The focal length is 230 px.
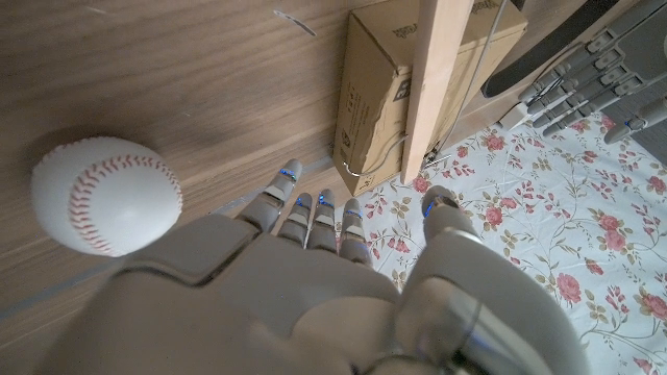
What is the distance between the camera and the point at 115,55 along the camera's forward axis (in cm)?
10.4

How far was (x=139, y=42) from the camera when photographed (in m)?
0.105
